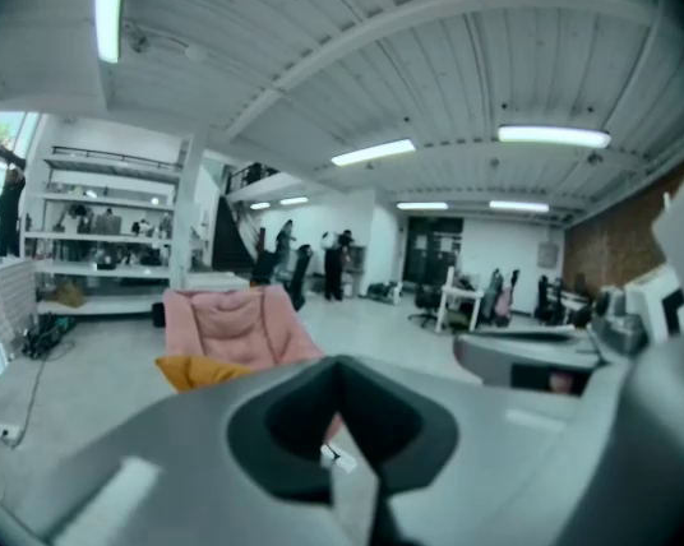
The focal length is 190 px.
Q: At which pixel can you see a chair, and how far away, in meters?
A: (236, 324), 0.85 m
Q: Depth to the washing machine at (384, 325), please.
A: not in the image
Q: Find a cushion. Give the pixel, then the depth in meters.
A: (194, 373), 0.37 m
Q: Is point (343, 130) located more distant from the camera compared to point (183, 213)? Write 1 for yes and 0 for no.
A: 1
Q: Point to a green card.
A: no green card in view
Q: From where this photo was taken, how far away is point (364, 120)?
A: 2.08 m
